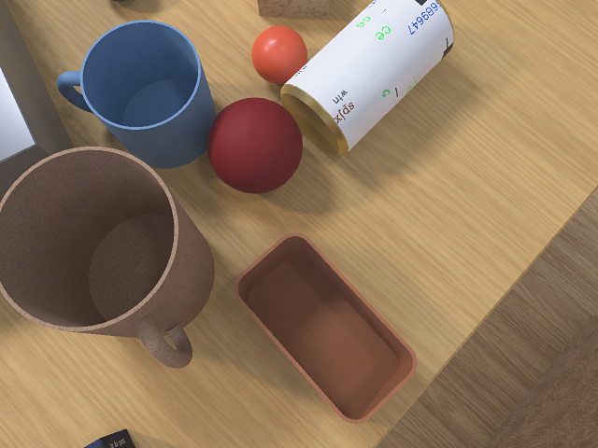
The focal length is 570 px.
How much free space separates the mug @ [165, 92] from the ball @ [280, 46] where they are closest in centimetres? 3.8
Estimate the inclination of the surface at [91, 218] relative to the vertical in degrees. 1
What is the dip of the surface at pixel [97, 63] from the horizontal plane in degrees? 90
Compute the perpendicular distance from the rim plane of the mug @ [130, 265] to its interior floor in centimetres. 12.5
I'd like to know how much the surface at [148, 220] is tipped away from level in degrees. 0
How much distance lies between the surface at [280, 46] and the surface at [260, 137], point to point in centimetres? 8.6
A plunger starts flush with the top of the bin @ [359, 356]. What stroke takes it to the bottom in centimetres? 5.9
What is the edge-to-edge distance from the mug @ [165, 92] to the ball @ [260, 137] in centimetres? 0.6
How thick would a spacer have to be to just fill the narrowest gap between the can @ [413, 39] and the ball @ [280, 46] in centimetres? 0.6
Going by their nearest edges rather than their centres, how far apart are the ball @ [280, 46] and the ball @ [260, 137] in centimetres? 2.6
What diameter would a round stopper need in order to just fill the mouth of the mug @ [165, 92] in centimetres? 7.5
